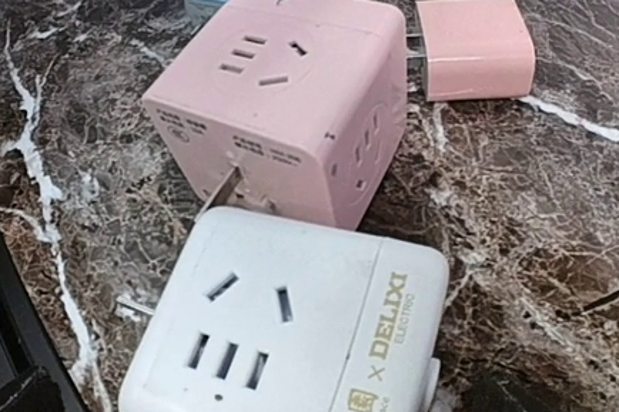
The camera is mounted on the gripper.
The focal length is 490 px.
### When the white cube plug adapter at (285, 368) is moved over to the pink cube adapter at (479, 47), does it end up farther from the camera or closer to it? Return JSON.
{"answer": "farther"}

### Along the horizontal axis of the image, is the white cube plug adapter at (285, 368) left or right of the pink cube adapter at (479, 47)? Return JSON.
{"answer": "left"}

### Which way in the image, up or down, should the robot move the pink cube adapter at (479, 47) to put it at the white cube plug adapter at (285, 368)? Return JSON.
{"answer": "down"}

